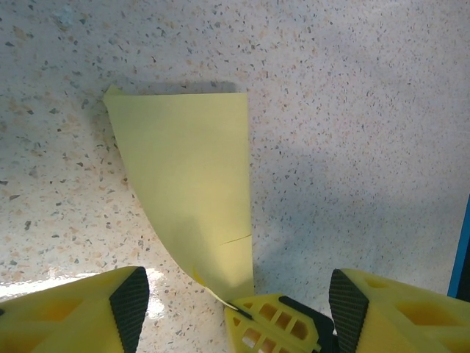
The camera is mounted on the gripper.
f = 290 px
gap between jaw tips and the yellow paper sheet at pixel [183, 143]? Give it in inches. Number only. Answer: 3.9
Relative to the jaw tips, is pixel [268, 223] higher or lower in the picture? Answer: higher
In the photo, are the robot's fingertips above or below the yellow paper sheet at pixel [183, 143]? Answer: below
